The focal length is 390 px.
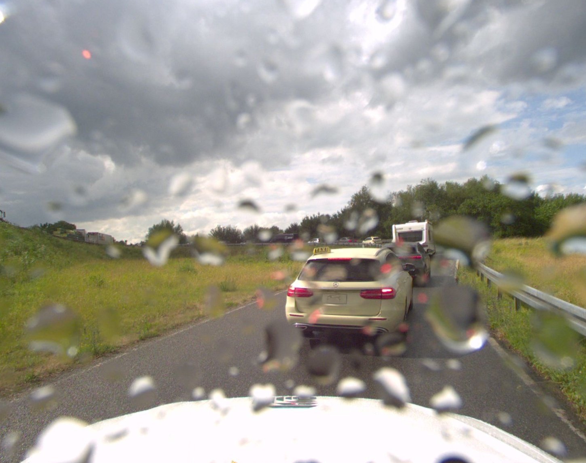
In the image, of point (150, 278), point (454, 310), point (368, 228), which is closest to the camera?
point (454, 310)

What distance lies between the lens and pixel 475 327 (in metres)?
6.96

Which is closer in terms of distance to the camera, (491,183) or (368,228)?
(491,183)

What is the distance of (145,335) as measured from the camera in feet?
22.3

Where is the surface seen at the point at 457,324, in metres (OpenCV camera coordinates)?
(3.02, 1.69, 7.26)

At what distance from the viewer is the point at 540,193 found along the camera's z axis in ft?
257

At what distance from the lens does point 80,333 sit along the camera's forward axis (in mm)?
7794

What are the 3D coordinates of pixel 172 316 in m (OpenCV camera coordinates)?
(-2.89, 2.01, 9.25)

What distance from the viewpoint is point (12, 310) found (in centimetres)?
879

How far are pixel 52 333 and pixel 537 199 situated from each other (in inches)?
3451

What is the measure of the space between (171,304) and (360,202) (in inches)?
2774

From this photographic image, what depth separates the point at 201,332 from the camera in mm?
7254

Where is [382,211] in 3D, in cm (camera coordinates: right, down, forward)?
(1762, -379, 7827)

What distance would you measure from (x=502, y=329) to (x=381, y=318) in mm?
2354

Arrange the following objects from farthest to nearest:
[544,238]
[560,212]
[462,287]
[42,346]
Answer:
[560,212] → [544,238] → [462,287] → [42,346]

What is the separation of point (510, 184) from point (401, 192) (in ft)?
62.1

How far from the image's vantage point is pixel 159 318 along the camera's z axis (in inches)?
354

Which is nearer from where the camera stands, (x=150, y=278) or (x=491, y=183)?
(x=150, y=278)

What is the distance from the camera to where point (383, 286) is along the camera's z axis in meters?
5.57

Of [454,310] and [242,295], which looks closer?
[454,310]

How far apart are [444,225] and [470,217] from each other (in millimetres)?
9013

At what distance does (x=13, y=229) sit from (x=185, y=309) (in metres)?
34.3

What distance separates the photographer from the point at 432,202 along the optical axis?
70.5 metres
